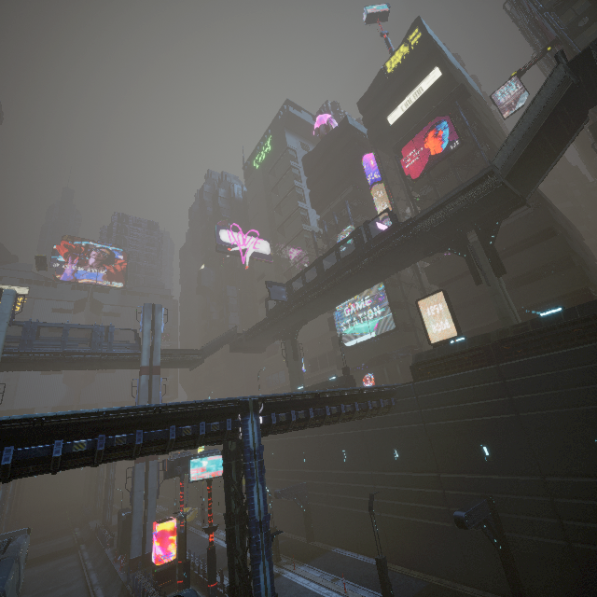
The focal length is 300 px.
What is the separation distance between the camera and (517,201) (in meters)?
21.5

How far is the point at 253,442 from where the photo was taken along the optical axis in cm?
1544

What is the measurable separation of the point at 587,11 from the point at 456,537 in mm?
41411

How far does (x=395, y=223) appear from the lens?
2614cm

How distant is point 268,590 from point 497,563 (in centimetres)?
1353

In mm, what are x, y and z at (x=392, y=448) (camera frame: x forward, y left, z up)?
(23250, -7302, -11661)

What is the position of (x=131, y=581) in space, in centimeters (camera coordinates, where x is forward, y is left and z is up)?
(2525, 1408, -2395)

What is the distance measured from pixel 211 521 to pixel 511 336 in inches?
896

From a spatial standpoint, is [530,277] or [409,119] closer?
[530,277]

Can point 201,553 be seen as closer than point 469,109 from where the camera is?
Yes

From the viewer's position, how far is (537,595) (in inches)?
612

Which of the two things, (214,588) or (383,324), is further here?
(383,324)

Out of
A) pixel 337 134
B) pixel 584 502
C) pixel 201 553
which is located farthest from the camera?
pixel 337 134

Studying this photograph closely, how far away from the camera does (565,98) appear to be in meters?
18.2

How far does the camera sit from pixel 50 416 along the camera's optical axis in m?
11.5

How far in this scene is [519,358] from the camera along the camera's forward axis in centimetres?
1758

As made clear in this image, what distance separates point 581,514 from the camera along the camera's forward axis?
47.5 ft

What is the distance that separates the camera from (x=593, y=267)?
2925 centimetres

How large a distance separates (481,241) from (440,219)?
355cm

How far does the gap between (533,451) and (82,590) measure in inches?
1605

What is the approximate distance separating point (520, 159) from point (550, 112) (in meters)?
2.78

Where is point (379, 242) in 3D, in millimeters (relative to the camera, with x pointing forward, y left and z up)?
(27328, -7387, 5081)

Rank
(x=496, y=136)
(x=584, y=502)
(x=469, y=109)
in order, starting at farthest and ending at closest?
1. (x=496, y=136)
2. (x=469, y=109)
3. (x=584, y=502)
